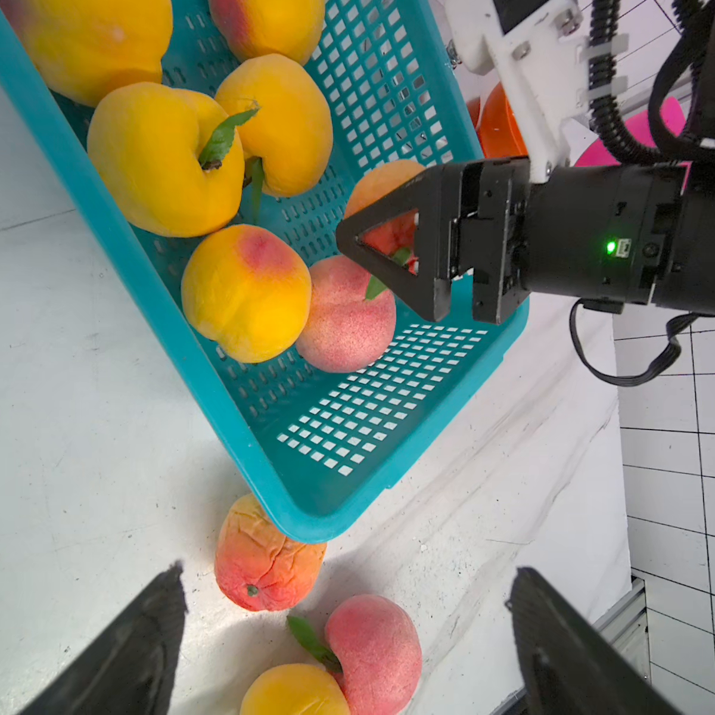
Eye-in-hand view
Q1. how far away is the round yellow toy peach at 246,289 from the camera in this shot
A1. It's 222 millimetres away.

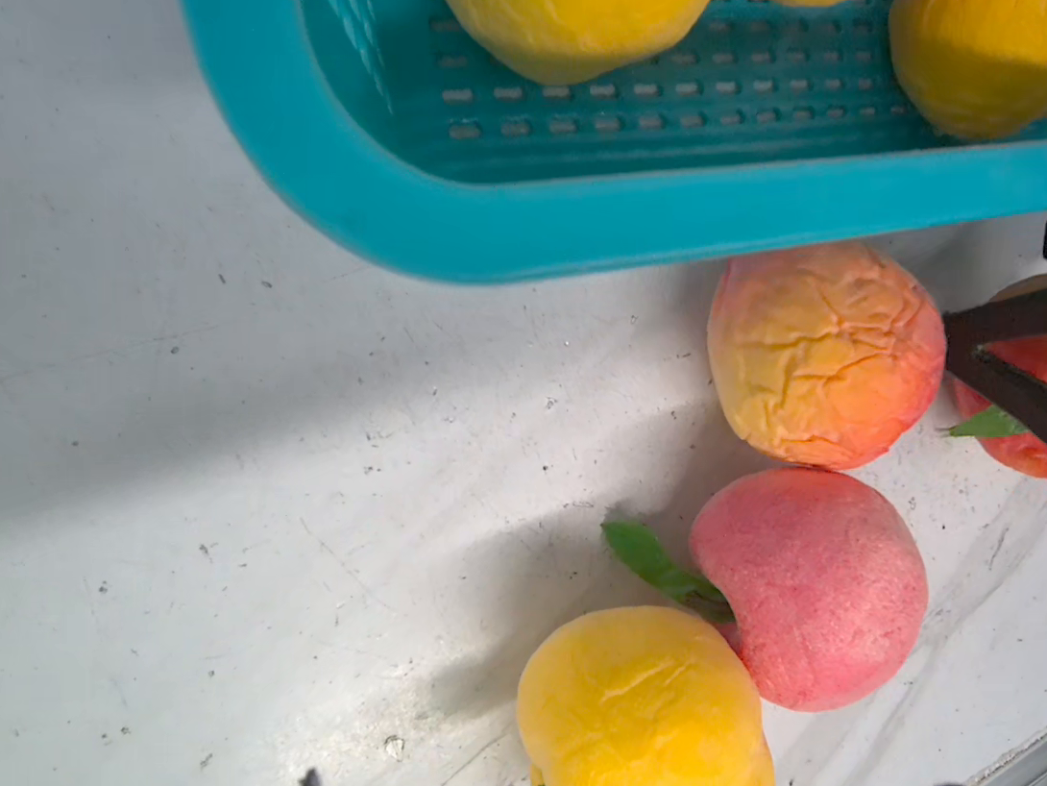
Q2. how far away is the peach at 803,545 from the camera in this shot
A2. It's 179 millimetres away.

